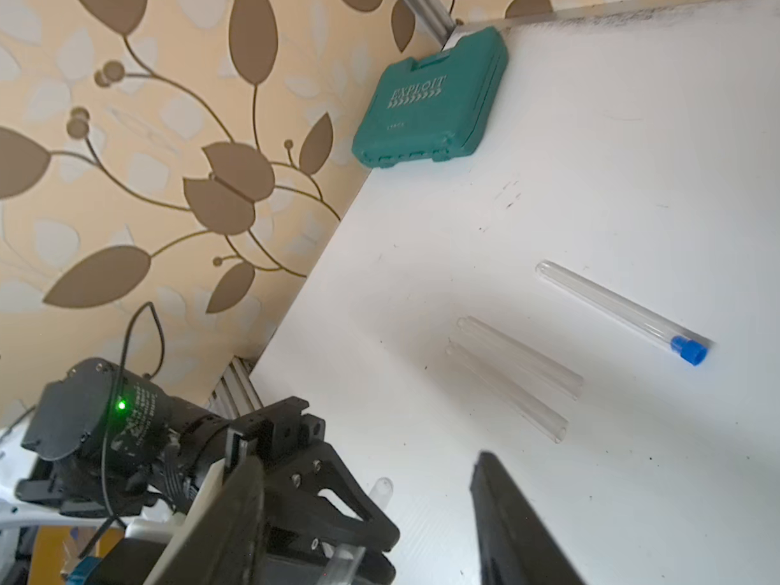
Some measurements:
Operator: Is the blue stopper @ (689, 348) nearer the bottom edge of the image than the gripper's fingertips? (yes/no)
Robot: No.
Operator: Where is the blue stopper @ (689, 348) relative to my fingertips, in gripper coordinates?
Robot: Right by 25.6 centimetres, then down by 13.2 centimetres, then forward by 20.2 centimetres.
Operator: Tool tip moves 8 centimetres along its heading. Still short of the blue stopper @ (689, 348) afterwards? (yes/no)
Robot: Yes.
